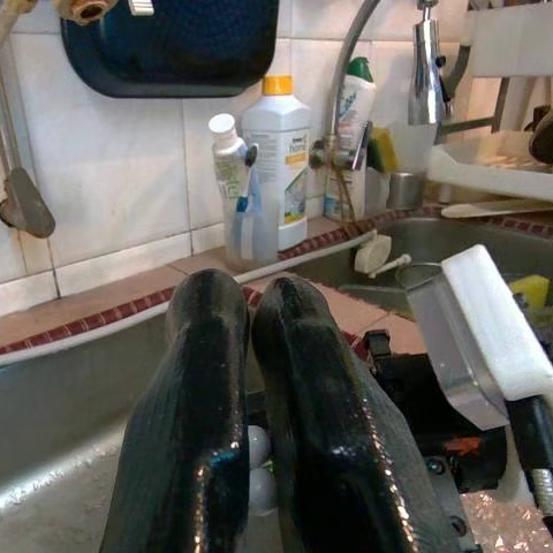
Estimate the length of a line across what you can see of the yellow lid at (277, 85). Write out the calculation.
Real size ≈ 3.8 cm
Endpoints: (263, 85), (292, 85)
Size in the image = 292 − 263 = 29 px
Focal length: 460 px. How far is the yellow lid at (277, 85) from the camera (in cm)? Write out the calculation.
Depth = focal length × real size ÷ size in the image = 460 × 3.8 ÷ 29 = 60.3 cm
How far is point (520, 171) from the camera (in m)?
0.721
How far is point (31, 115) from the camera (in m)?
0.466
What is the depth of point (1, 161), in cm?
44.2
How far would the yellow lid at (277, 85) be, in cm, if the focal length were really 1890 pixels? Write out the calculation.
Depth = focal length × real size ÷ size in the image = 1890 × 3.8 ÷ 29 = 247.7 cm
